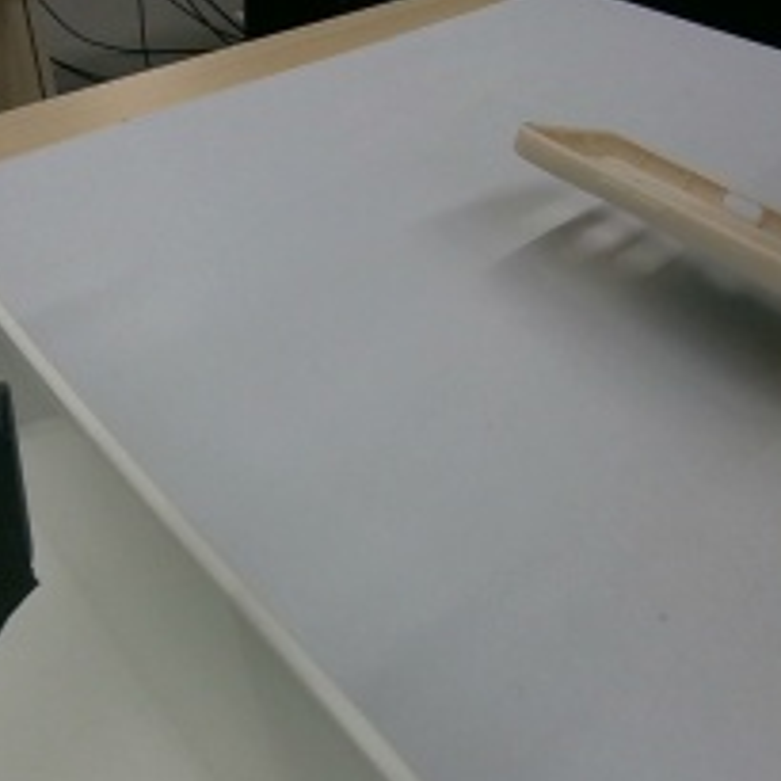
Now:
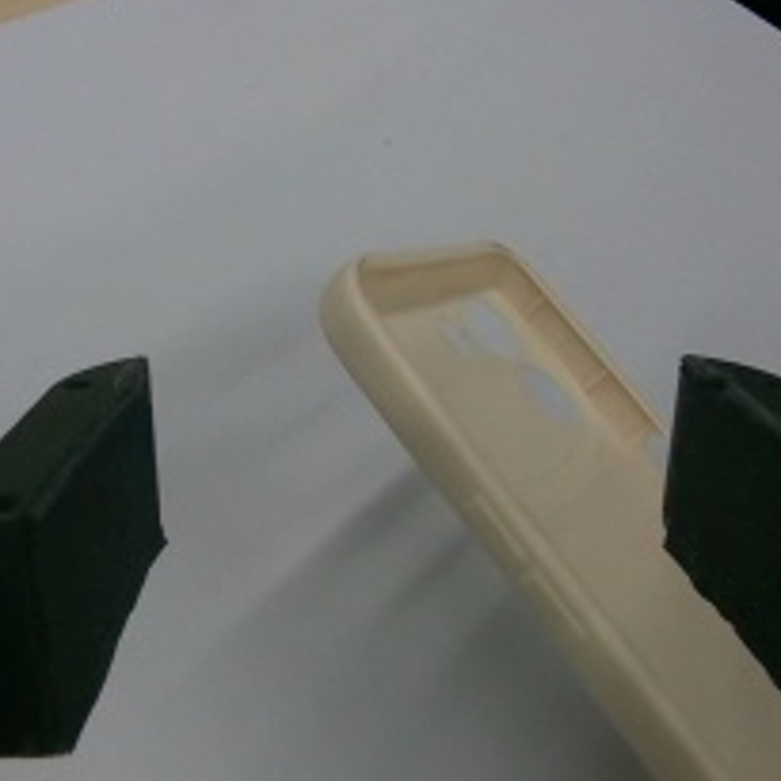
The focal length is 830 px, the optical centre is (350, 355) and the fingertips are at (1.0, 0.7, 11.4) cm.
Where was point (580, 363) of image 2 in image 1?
[675, 176]
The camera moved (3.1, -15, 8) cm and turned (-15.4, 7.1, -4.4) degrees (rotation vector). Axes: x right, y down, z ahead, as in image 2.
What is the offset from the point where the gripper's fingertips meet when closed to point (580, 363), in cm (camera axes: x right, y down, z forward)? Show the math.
Match in image 1: (675, 176)
Lens distortion: small
With the camera's turn undone = (675, 176) rotated by (15.4, -7.1, 4.4) degrees = (608, -40)
Disparity in y = -40 − 363 = -403 px
Pixels from centre = -40 − 355 = -395 px
Depth = (focal length × move down − pixels from centre × move ahead) ÷ disparity = (830 × (-15) − (-395) × 8) ÷ (-403) = (-12450 − (-3160)) ÷ (-403) = -9290 ÷ (-403) = 23.1 cm
Right of the camera = (x − centre x) × depth ÷ focal length = (580 − 350) × 23.1 ÷ 830 = 6.4 cm
Down from the camera = (y − centre y) × depth ÷ focal length = (363 − 355) × 23.1 ÷ 830 = 0.2 cm
From the fingertips = (right, down, depth) − fingertips = (6.4, 0.2, 23.1) − (1.0, 0.7, 11.4) = (5.4, -0.5, 11.7) cm
Is that point where the fingertips would close? no
